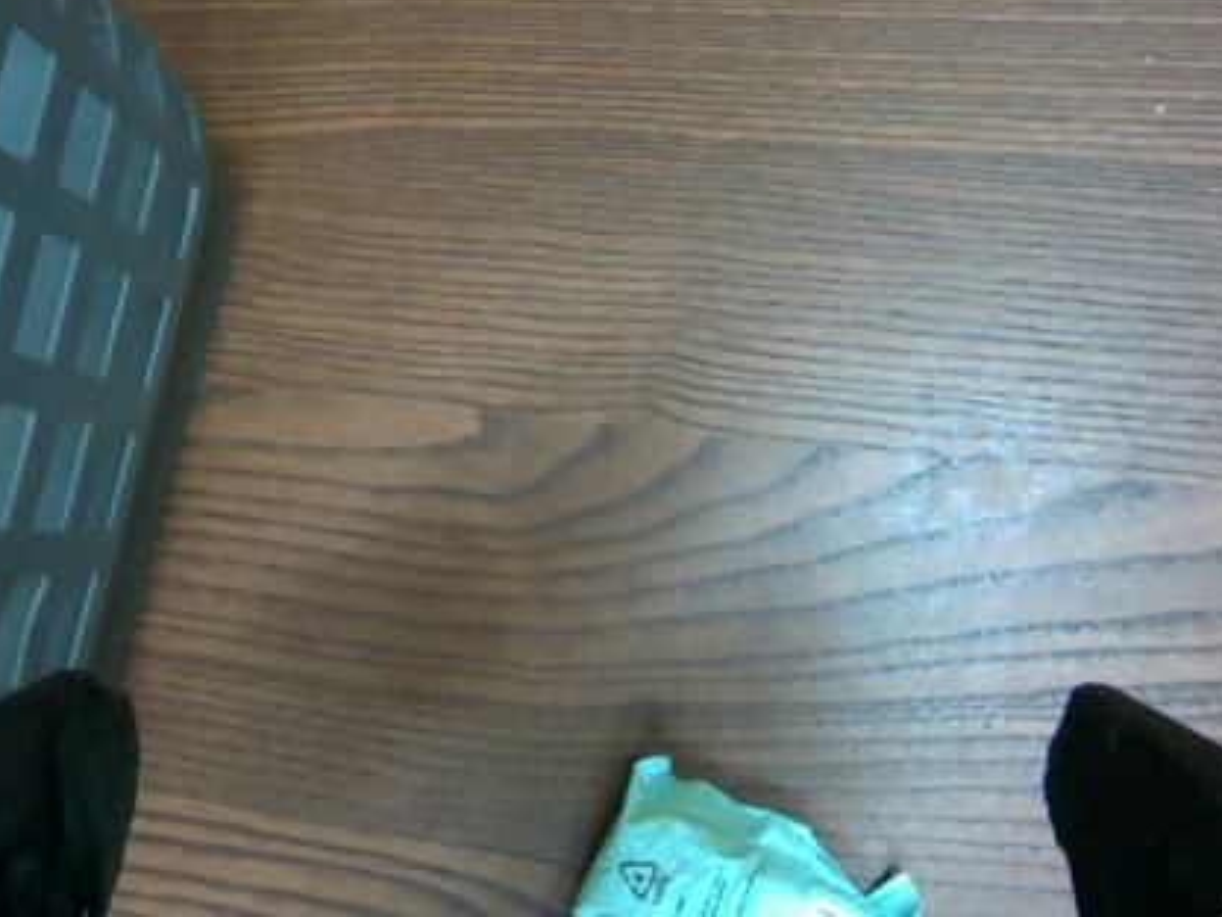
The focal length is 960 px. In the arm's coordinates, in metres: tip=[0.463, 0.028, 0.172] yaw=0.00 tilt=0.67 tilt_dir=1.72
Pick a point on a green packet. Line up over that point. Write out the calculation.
Green packet: pixel (703, 856)
Going straight down, the gripper lands at: (654, 638)
Error right in the picture ≈ 0.013 m
Error up in the picture ≈ -0.050 m
Picture right, in the arm's axes = (cos(yaw), sin(yaw)) = (cos(0.00), sin(0.00)) = (1.000, 0.000)
Picture up, in the arm's axes = (-sin(yaw), cos(yaw)) = (0.000, 1.000)
Move = error right * picture right + error up * picture up = 0.013 * (1.000, 0.000) + (-0.050) * (0.000, 1.000) = (0.013, -0.050) m
Goal = tip + move = (0.463, 0.028) + (0.013, -0.050) = (0.476, -0.022) m
Distance to move = sqrt(0.013^2 + (-0.050)^2) = 0.052 m
Lined up to begin with (within 0.02 m)? 0.052 >= 0.02, so no
